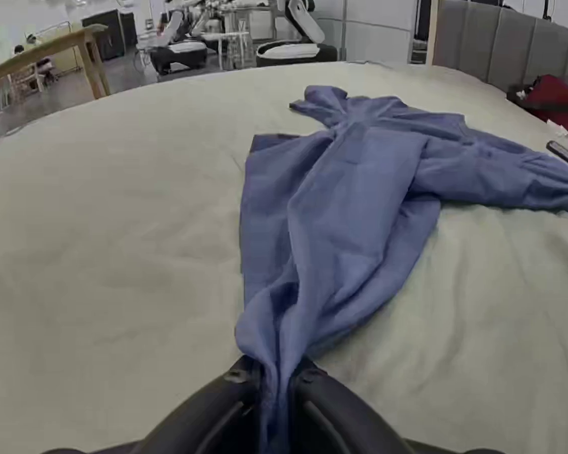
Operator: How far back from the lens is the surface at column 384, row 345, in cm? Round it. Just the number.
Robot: 17
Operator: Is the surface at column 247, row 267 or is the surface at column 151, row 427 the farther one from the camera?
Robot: surface at column 247, row 267
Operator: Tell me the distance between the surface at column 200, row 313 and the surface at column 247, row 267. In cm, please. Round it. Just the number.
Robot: 5
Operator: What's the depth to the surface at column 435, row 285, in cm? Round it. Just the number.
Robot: 20
